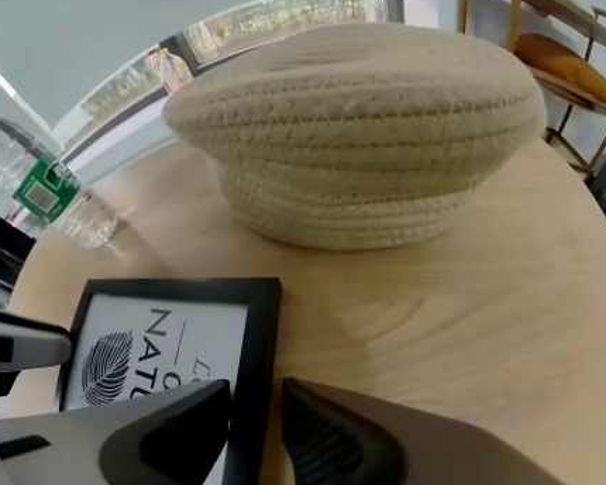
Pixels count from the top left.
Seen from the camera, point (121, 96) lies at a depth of 0.858 meters.
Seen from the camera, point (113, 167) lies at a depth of 0.804 meters.
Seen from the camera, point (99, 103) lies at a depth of 0.789 meters.
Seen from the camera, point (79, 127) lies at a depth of 0.803 meters.
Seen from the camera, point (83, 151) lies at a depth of 0.887 meters.
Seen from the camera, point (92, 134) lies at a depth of 0.885 meters.
